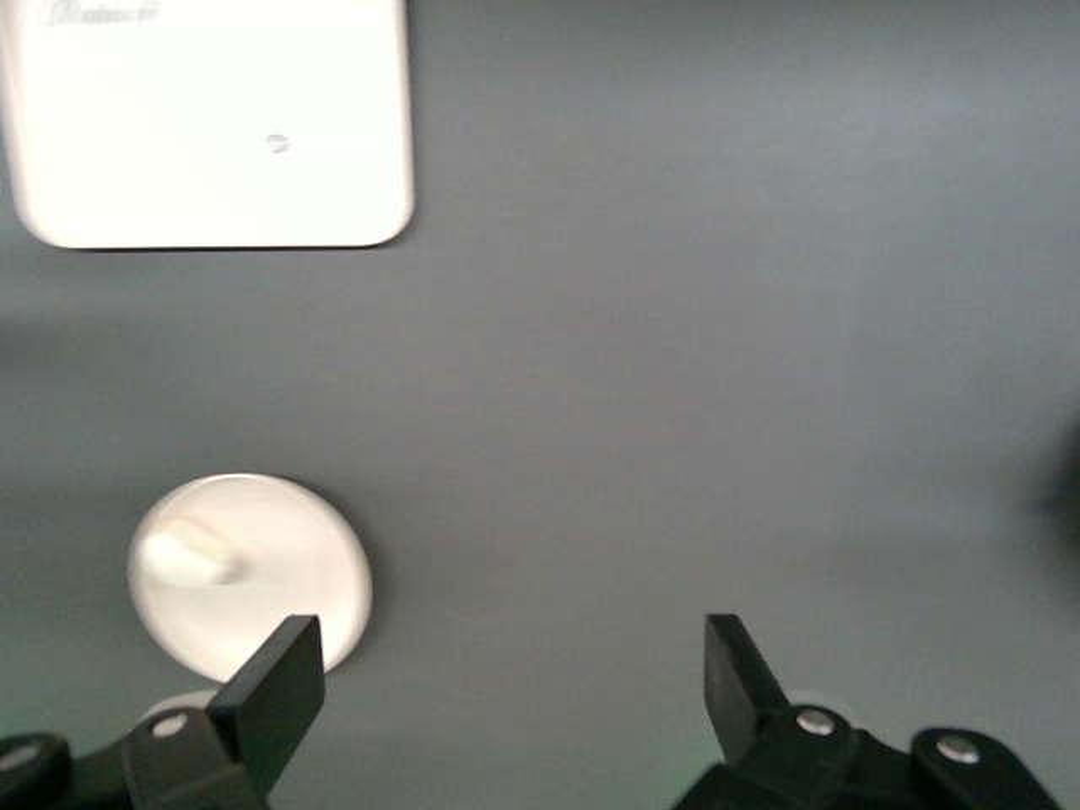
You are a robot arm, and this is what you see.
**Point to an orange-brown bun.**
No orange-brown bun in view, so I can't say.

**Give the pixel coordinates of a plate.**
(279, 583)

